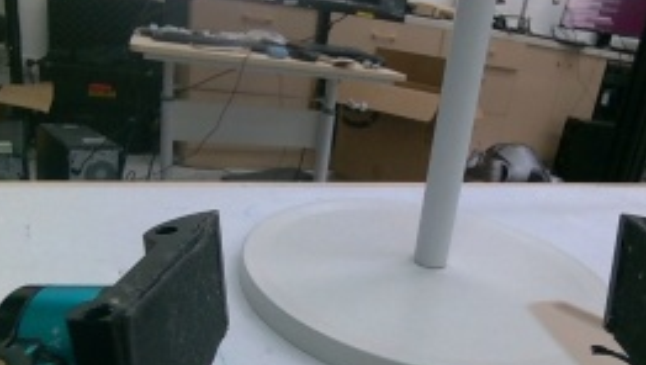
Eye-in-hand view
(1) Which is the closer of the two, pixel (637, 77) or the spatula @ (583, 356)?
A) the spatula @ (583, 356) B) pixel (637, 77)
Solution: A) the spatula @ (583, 356)
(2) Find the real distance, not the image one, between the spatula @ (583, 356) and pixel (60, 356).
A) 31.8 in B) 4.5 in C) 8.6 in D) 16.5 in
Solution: C) 8.6 in
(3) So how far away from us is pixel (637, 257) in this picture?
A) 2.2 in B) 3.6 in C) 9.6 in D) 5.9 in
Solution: B) 3.6 in
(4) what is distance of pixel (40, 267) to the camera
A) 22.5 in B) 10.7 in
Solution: B) 10.7 in
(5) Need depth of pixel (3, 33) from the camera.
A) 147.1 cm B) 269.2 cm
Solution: B) 269.2 cm
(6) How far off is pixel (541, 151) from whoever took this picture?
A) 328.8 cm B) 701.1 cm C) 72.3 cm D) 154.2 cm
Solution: A) 328.8 cm
